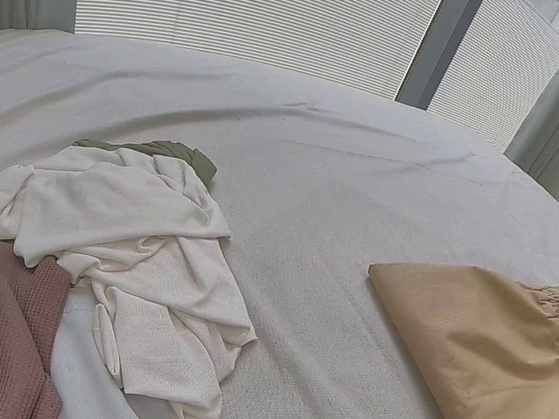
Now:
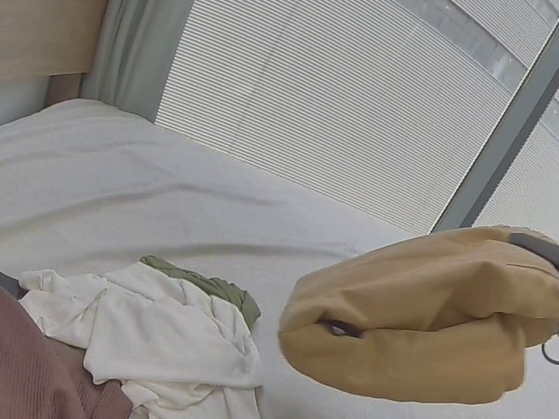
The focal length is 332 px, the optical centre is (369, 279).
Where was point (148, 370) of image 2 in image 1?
[84, 235]
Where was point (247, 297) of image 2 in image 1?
[198, 154]
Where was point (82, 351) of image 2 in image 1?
[11, 241]
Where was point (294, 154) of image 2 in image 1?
[234, 28]
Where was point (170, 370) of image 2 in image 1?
[111, 229]
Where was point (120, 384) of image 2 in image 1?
[55, 259]
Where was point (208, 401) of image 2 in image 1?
[161, 255]
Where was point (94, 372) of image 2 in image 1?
[25, 255]
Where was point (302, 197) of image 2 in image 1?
[250, 68]
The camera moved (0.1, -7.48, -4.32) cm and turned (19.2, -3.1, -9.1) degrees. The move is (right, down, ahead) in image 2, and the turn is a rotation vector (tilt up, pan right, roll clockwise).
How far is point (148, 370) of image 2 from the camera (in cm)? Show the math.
Same point in image 1: (84, 235)
Lens distortion: too large to triangulate
Depth ~ 25.2 cm
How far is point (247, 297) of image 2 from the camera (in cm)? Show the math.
Same point in image 1: (198, 154)
Lens distortion: too large to triangulate
Depth ~ 43.3 cm
